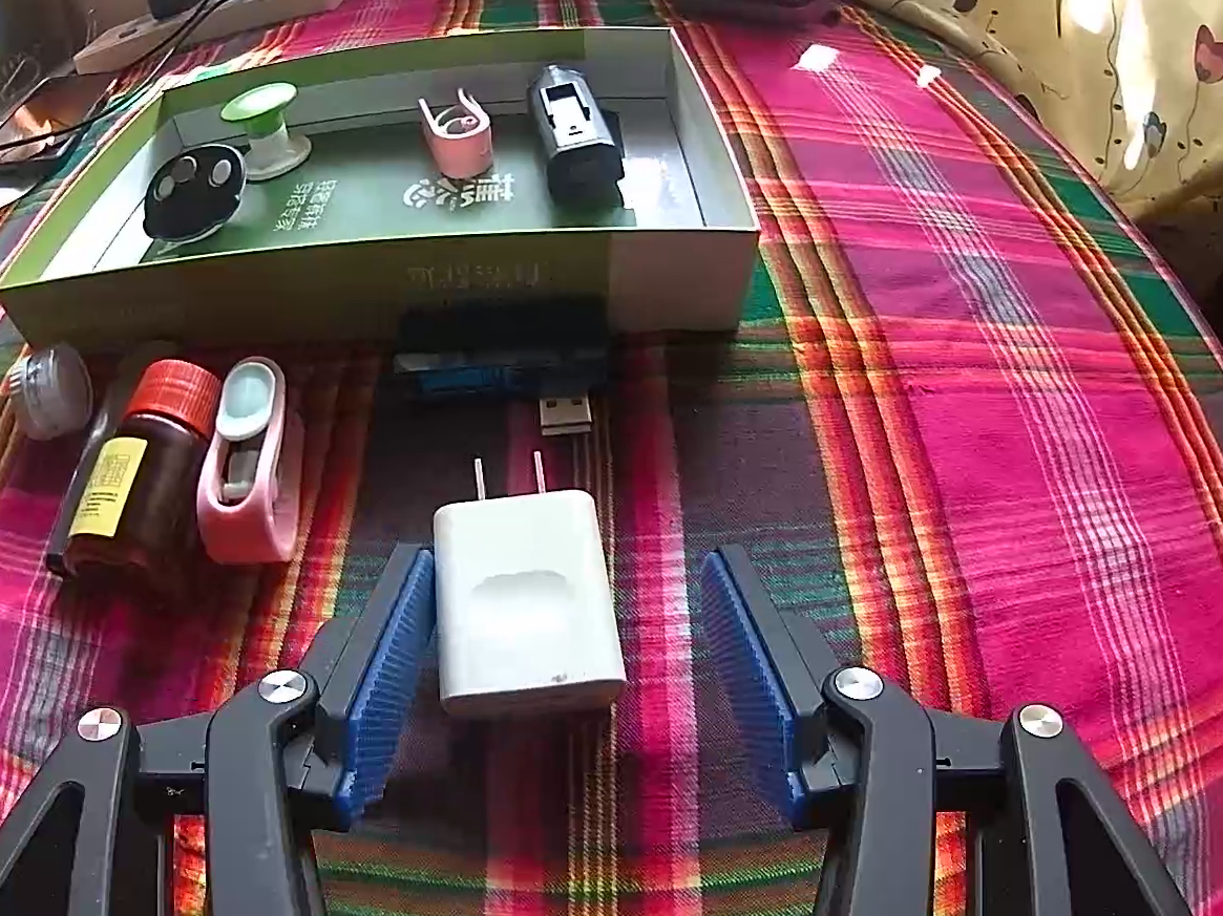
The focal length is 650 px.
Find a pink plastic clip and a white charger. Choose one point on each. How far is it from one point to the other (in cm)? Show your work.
Pink plastic clip: pixel (459, 136), depth: about 21.5 cm
White charger: pixel (528, 634), depth: about 10.6 cm
Offset across the image: about 13.7 cm
Depth offset = 21.5 - 10.6 = 10.9 cm
Total distance = sqrt(offset across the image^2 + depth offset^2) = sqrt(13.7^2 + 10.9^2) = 17.5 cm
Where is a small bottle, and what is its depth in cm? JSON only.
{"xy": [132, 529], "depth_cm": 11.1}
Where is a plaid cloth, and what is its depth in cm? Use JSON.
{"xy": [972, 434], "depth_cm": 15.2}
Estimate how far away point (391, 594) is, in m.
0.100
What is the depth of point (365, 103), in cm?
26.0
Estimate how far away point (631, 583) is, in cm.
13.4
